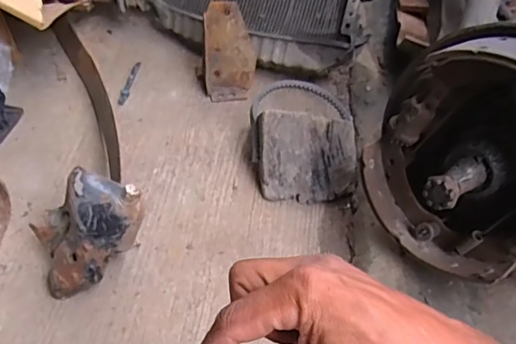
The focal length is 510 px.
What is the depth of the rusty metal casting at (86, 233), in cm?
77.3
